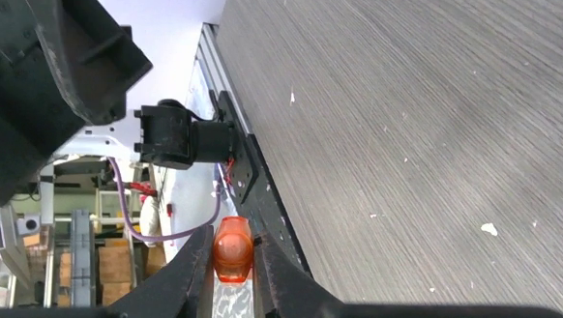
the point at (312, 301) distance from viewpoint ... 80 mm
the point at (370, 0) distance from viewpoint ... 371 mm
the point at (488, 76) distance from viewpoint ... 267 mm
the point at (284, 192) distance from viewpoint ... 497 mm
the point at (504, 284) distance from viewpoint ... 248 mm
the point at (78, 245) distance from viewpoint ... 3868 mm
